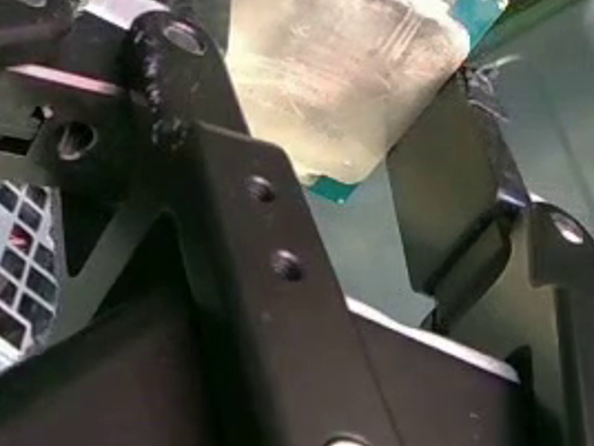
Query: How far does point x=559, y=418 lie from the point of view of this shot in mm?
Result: 86 mm.
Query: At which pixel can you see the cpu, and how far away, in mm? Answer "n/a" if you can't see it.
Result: x=346, y=47, 143 mm
